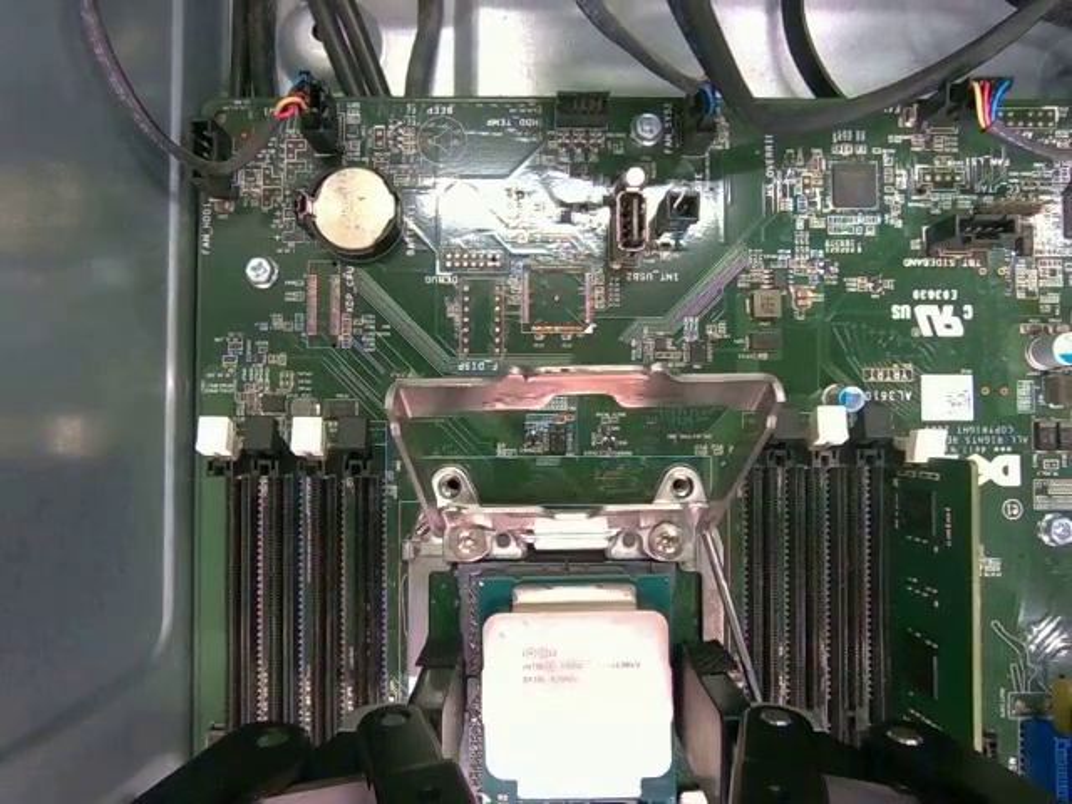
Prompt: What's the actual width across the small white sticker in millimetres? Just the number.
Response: 14

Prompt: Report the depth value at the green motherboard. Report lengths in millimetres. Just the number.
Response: 165

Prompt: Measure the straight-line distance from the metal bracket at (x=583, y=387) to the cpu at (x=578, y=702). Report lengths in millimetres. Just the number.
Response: 74

